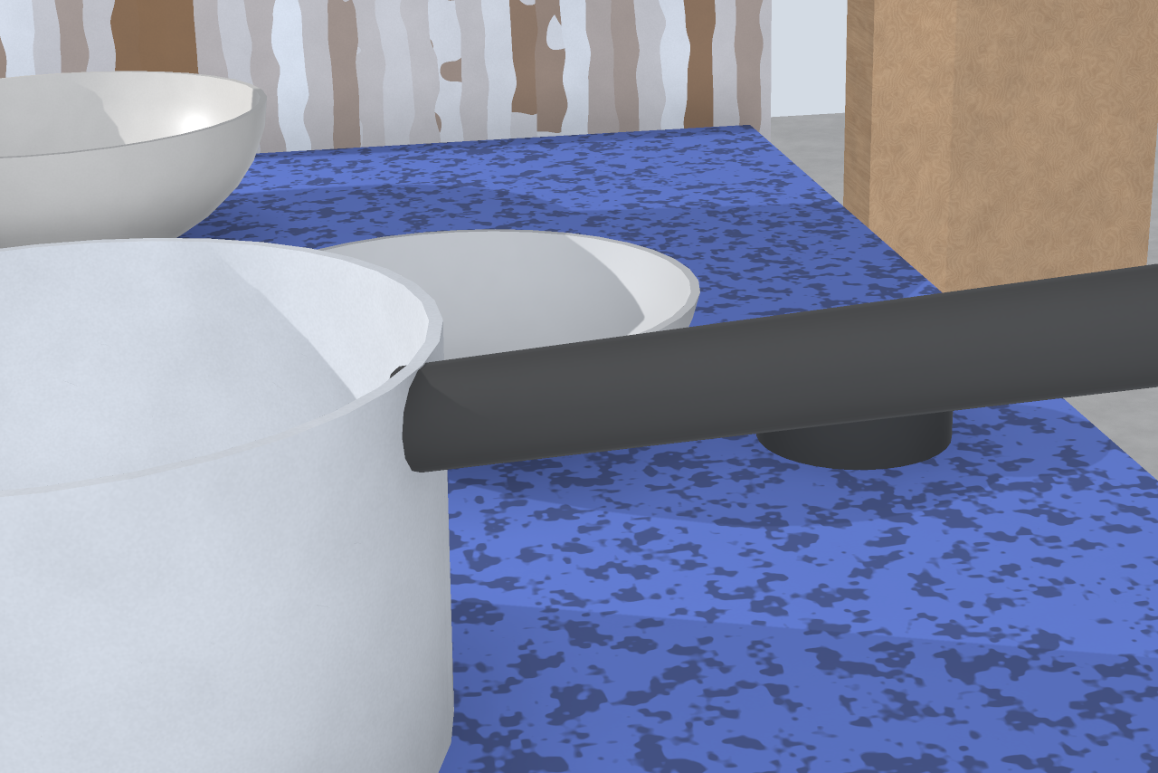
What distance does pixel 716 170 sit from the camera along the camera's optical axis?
0.935 m

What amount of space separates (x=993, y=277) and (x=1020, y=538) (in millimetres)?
2448

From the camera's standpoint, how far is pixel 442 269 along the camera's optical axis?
2.201ft

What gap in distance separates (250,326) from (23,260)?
59 mm

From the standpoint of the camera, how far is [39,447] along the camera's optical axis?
478 mm

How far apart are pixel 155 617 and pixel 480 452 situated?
2.82 inches

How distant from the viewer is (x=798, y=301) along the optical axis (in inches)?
28.37

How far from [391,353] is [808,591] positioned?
130 mm

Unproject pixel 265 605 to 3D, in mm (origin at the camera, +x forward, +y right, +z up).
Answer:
(339, -58, -40)

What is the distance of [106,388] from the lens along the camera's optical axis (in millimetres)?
477

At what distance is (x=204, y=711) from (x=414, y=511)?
6.1 centimetres

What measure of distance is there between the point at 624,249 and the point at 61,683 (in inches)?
14.00

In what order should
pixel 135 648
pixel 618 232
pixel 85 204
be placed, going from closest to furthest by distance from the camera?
pixel 135 648, pixel 85 204, pixel 618 232

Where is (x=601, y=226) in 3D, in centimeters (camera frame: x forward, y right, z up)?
(83.7, 1.0, 7.3)

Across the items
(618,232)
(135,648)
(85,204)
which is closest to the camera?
(135,648)

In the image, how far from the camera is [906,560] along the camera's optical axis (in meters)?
0.497

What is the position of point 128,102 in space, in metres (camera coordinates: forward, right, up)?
(0.899, -0.220, 0.138)

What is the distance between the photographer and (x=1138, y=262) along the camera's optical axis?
2.916m

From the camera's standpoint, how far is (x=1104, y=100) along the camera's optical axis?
9.244 feet

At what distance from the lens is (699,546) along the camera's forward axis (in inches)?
20.07

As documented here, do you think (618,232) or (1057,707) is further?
(618,232)

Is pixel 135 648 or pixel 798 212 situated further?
pixel 798 212

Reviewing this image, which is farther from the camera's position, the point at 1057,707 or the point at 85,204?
the point at 85,204
